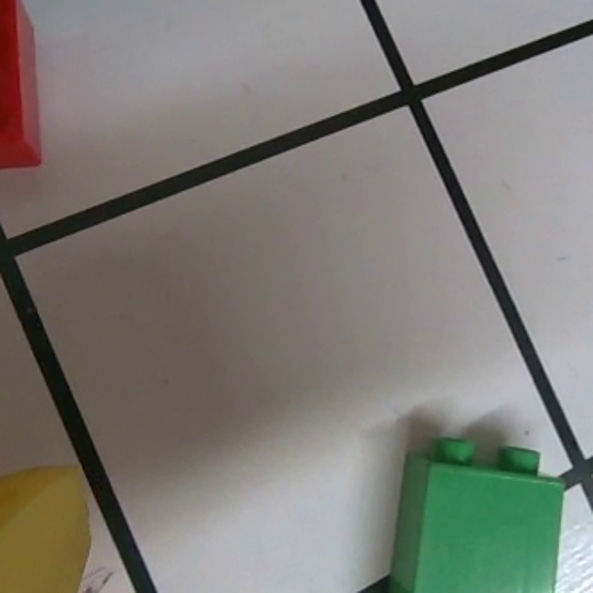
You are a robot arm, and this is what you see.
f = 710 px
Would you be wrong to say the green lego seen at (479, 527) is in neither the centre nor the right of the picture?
yes
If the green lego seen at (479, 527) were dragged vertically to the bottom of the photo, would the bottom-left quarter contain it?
no
